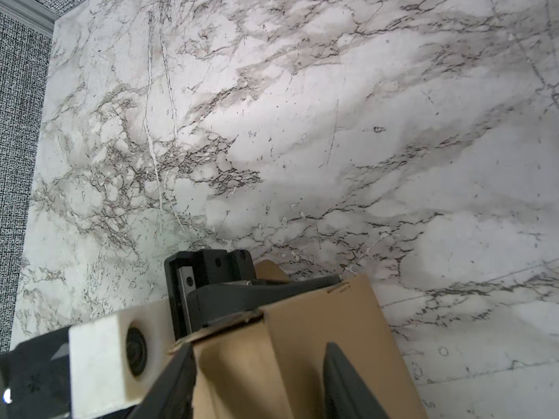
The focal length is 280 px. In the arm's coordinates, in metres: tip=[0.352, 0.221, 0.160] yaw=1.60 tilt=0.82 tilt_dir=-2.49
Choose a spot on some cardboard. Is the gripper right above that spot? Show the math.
Cardboard: at (259, 389)
Where the gripper would land: (263, 364)
Error right in the image ≈ 0.004 m
Error up in the image ≈ -0.003 m
Image right, in the arm's axes = (cos(yaw), sin(yaw)) = (cos(1.60), sin(1.60)) = (-0.029, 1.000)
Image up, in the arm's axes = (-sin(yaw), cos(yaw)) = (-1.000, -0.029)
Move = error right · image right + error up · image up = 0.004 · (-0.029, 1.000) + (-0.003) · (-1.000, -0.029) = (0.003, 0.004) m
Target = tip + move = (0.352, 0.221) + (0.003, 0.004) = (0.355, 0.225) m
Distance to move = √(0.003² + 0.004²) = 0.005 m
Lined up (within 0.02 m)? 0.005 < 0.02, so yes
